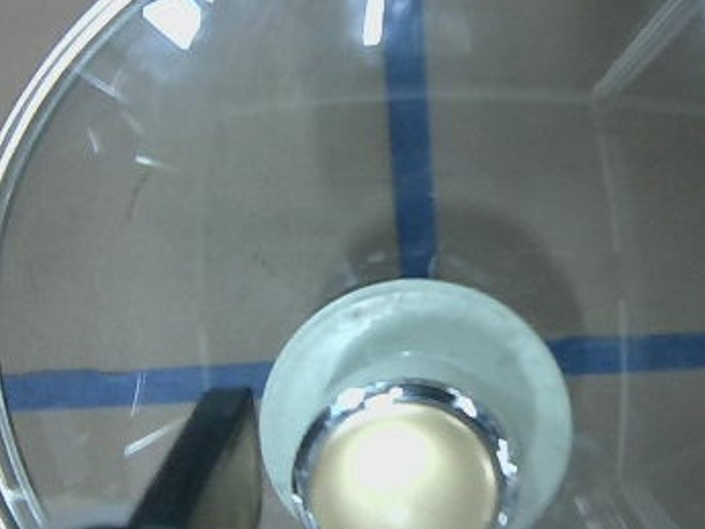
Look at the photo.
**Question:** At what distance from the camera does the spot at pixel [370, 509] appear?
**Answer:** That's 18.0 centimeters.

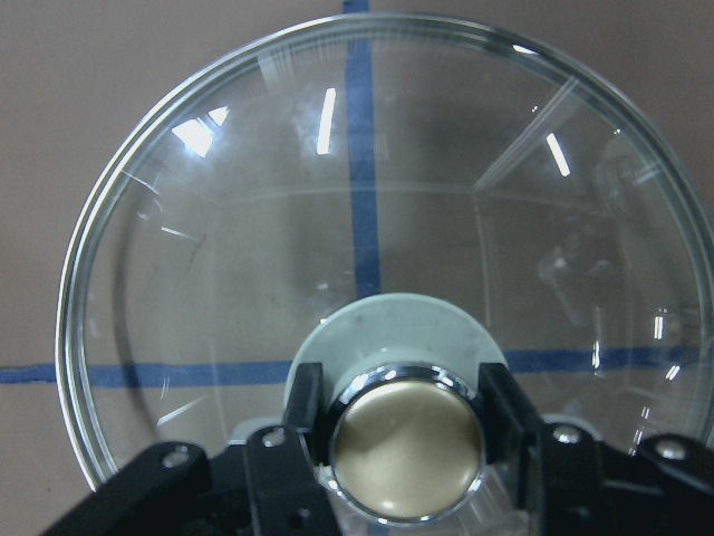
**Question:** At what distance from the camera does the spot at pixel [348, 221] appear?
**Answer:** That's 21.4 centimeters.

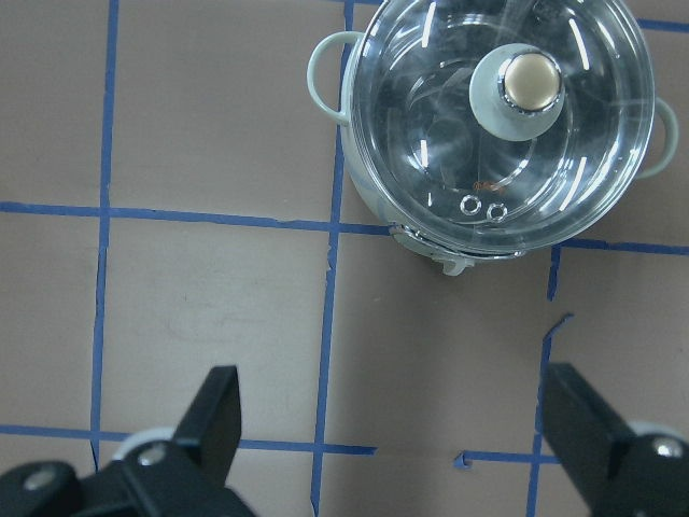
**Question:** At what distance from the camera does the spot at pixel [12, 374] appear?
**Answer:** That's 51.3 centimeters.

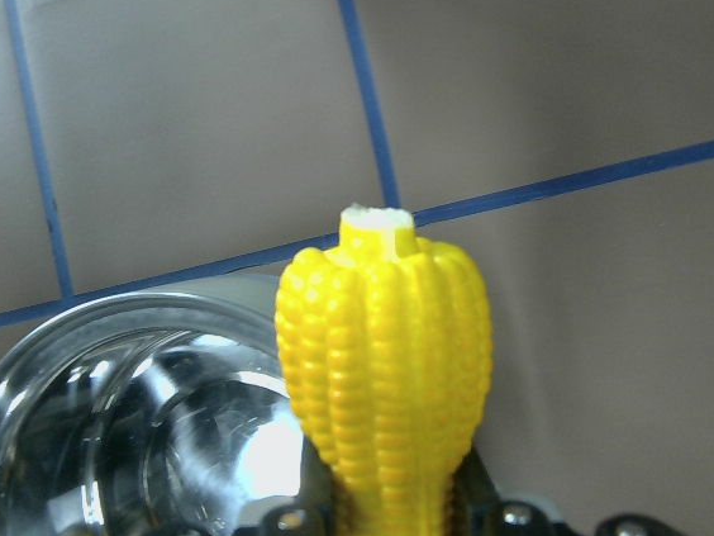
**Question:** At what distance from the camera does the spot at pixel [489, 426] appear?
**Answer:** That's 36.1 centimeters.

